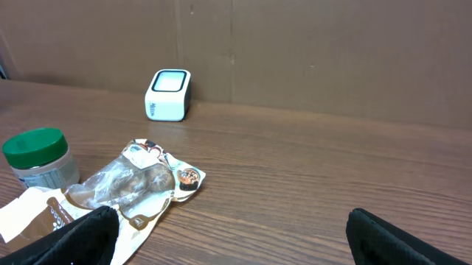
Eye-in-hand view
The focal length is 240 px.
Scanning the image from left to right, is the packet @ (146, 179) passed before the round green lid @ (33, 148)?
No.
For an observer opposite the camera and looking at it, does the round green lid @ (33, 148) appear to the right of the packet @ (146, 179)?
Yes.
